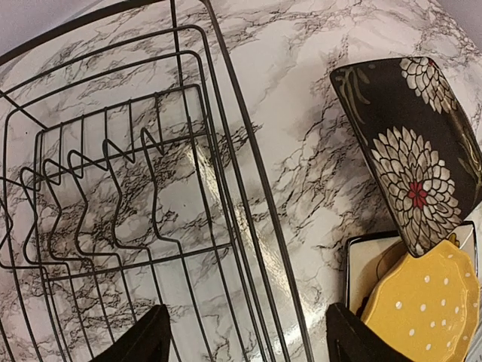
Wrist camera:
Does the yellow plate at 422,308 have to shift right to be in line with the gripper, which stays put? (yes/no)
No.
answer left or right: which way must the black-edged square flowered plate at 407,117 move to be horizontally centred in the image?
Left.
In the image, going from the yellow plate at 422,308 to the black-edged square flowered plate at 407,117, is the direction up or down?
Up.
